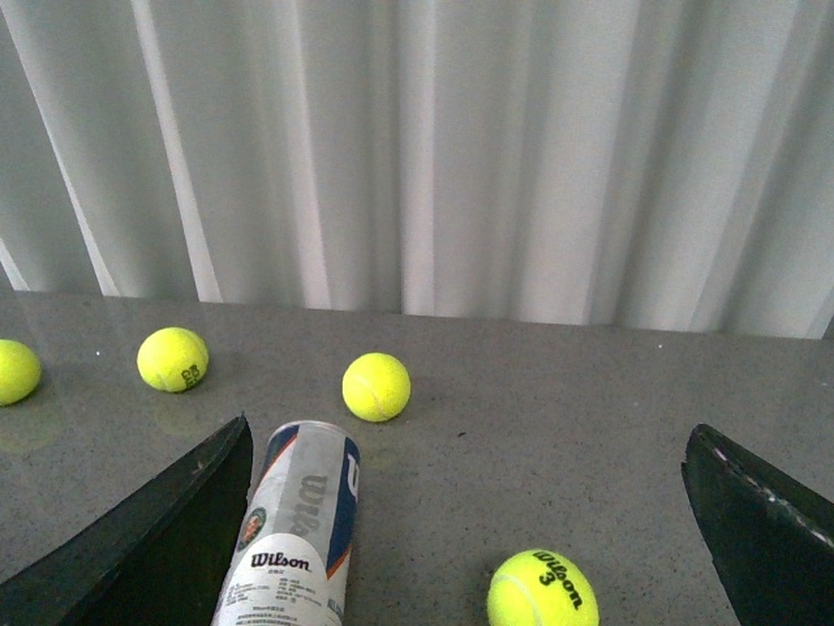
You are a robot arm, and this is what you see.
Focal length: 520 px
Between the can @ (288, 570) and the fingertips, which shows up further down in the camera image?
In the camera image, the can @ (288, 570) appears further down.
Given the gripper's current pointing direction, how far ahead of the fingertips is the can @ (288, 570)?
Along the tool axis, the can @ (288, 570) sits beyond the tool tip by 11.4 cm.
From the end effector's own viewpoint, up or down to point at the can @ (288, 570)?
The gripper, to aim squarely at the can @ (288, 570), must move in the image down.
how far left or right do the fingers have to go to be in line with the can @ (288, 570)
The sideways correction needed to align the end effector with the can @ (288, 570) is 8.5 cm to the left.
